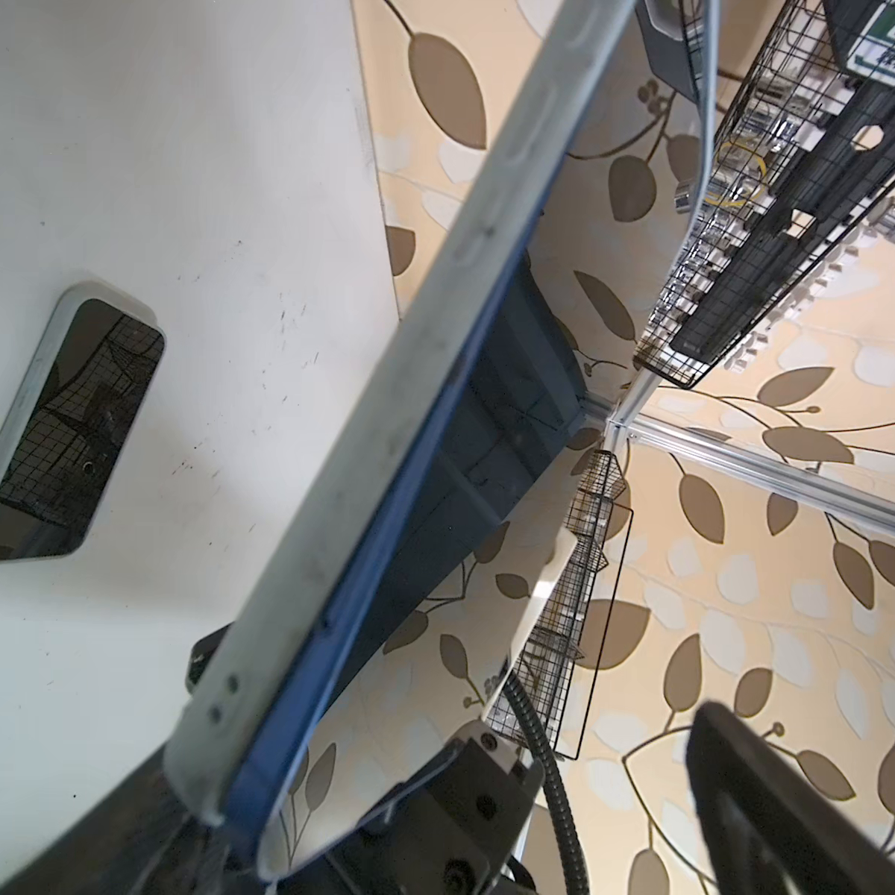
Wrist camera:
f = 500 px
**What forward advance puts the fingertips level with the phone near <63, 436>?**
about 0.196m

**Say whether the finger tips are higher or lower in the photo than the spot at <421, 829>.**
higher

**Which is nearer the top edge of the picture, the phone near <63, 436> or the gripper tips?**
the phone near <63, 436>

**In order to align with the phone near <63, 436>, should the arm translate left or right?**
left

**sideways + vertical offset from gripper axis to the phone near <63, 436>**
left by 0.232m; down by 0.036m

